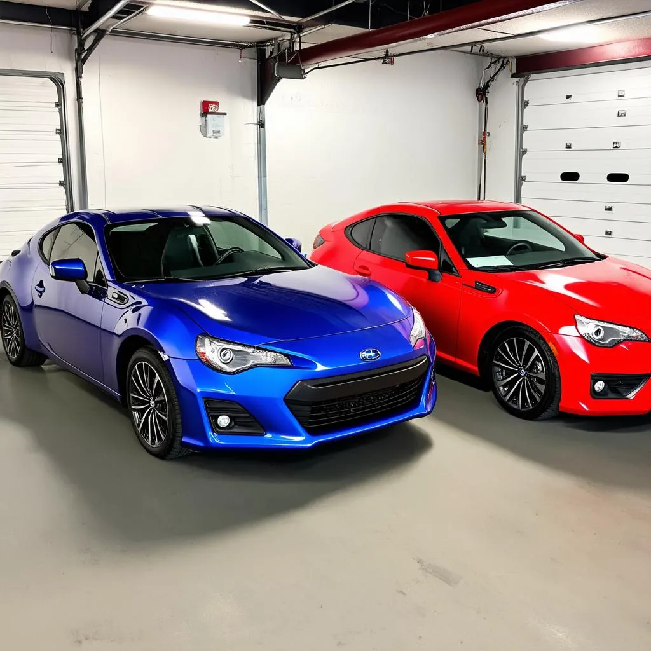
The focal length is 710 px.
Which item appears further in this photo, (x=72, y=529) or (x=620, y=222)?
(x=620, y=222)

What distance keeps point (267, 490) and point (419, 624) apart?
4.16 feet

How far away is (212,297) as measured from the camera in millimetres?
4051

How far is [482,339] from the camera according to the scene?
488cm

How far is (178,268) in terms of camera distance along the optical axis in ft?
14.8

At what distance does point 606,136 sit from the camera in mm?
10398

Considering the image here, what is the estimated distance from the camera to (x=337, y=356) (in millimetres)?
3652

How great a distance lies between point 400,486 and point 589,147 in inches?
337

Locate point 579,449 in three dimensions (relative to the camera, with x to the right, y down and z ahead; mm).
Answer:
(1473, 717, 4109)

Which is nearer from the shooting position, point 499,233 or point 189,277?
point 189,277

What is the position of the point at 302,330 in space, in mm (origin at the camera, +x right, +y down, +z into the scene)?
(-119, 29, 3748)

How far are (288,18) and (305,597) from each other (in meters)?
6.63

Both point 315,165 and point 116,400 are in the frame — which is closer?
point 116,400

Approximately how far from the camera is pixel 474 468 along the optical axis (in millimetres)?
3881

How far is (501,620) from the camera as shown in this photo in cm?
257

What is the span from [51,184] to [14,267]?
287 cm

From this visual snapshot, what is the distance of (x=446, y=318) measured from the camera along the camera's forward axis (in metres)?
5.18

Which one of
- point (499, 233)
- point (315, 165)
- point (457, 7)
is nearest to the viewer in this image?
point (499, 233)

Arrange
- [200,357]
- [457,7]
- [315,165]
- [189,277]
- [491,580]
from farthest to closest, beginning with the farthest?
1. [315,165]
2. [457,7]
3. [189,277]
4. [200,357]
5. [491,580]

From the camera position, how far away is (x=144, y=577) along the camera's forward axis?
287cm

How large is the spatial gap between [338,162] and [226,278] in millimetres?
6438

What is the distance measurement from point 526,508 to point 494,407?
145cm

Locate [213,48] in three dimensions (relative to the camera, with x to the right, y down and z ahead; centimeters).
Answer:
(-146, -359, 920)
